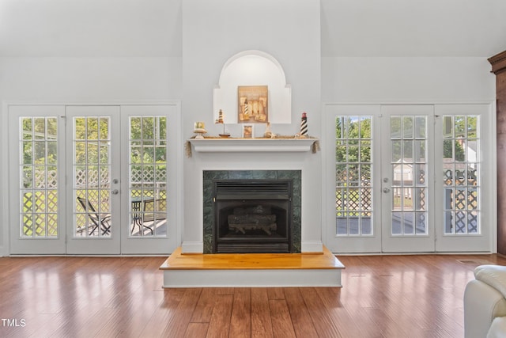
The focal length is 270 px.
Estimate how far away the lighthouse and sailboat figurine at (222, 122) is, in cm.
325.8
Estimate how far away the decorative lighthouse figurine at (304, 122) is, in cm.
316.4
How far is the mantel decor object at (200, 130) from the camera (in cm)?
311.3
